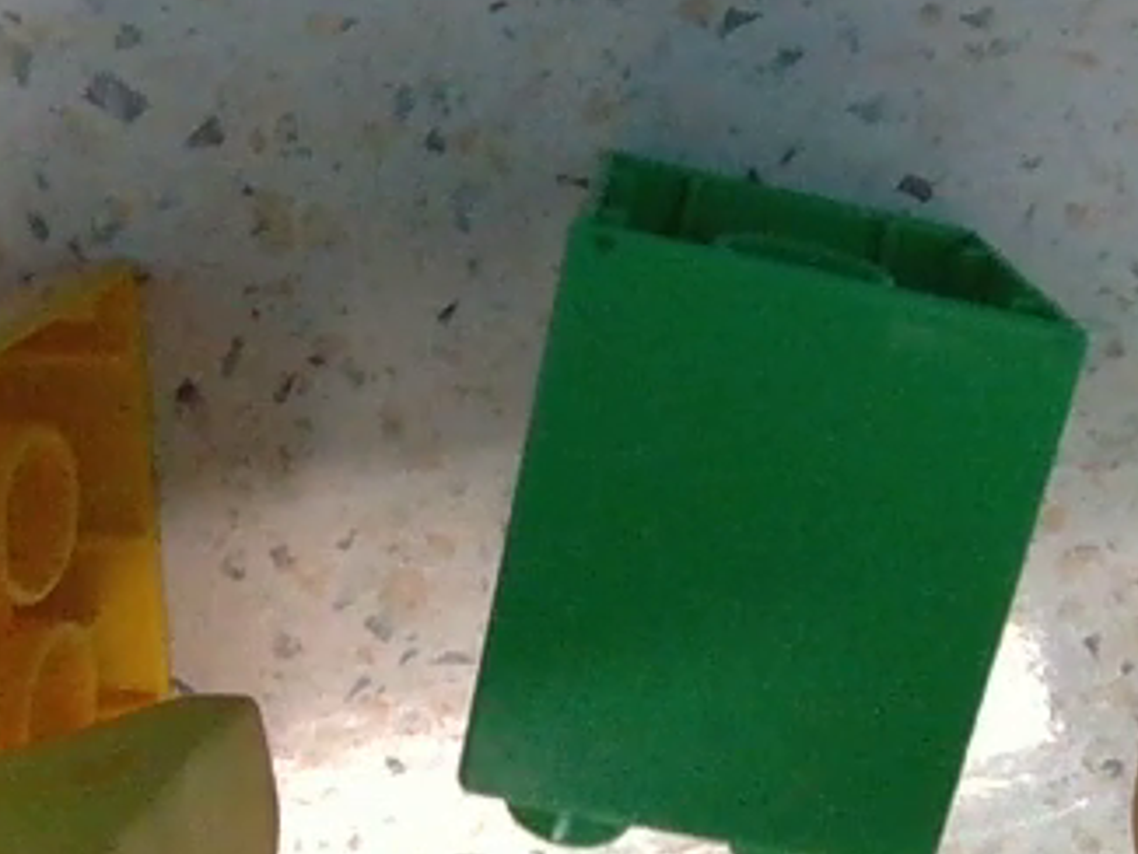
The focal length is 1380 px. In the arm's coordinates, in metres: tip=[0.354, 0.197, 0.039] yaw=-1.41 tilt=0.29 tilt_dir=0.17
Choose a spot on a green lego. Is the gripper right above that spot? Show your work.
Green lego: pixel (800, 411)
Spot straight below the gripper: (704, 767)
Gap right in the picture ≈ 0.006 m
Gap up in the picture ≈ 0.026 m
Picture right, in the arm's axes = (cos(yaw), sin(yaw)) = (cos(-1.41), sin(-1.41)) = (0.160, -0.987)
Picture up, in the arm's axes = (-sin(yaw), cos(yaw)) = (0.987, 0.160)
Move = gap right · picture right + gap up · picture up = 0.006 · (0.160, -0.987) + 0.026 · (0.987, 0.160) = (0.027, -0.002) m
New position = tip + move = (0.354, 0.197) + (0.027, -0.002) = (0.381, 0.195) m
Distance to move = √(0.027² + (-0.002)²) = 0.027 m
Lined up (within 0.02 m)? 0.027 ≥ 0.02, so no
